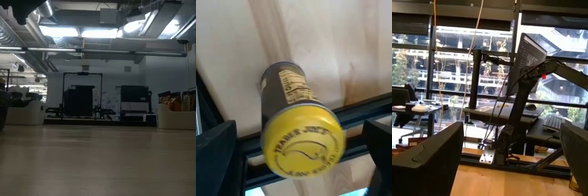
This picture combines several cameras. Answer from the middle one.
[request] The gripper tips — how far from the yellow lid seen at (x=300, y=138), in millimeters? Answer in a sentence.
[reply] The separation between the fingertips and the yellow lid seen at (x=300, y=138) measures 16 mm.
